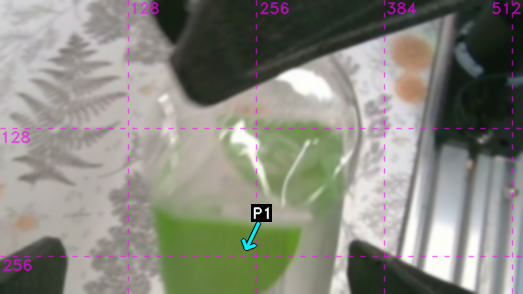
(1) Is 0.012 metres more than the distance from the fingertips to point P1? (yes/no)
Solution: no
